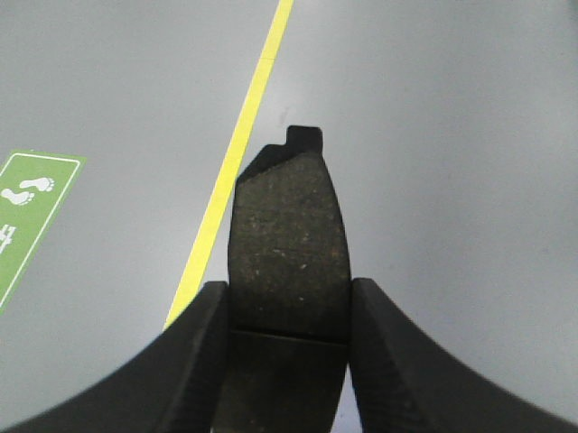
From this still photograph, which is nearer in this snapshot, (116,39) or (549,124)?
(549,124)

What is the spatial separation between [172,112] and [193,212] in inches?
16.63

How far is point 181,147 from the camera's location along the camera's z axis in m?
1.428

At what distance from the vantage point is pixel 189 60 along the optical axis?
1.652 m

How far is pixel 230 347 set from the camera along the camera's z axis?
121mm

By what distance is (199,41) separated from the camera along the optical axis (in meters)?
1.707

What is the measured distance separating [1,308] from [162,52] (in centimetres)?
102.6

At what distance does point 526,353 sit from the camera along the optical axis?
1.025 metres

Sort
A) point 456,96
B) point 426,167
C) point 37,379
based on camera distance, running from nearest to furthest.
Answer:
1. point 37,379
2. point 426,167
3. point 456,96

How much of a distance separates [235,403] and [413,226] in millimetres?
1141

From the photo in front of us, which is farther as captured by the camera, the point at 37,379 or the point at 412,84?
the point at 412,84

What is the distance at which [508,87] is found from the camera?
142.7 cm

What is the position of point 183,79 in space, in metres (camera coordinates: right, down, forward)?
(-0.377, -0.435, 1.600)

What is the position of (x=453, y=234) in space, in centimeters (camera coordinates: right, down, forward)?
(43.3, 8.6, 118.6)

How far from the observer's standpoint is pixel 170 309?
3.736 feet

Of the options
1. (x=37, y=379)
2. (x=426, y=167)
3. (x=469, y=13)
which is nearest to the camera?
(x=37, y=379)

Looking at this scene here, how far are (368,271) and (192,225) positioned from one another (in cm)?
50.1

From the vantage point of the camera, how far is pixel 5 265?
1232 millimetres

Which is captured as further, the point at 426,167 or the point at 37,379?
the point at 426,167

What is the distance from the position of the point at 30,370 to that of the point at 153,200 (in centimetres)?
52.6

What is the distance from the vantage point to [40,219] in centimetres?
130.2

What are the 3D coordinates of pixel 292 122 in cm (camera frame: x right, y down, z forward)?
(0.8, -23.6, 132.7)

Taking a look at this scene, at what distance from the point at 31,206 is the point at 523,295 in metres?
1.365
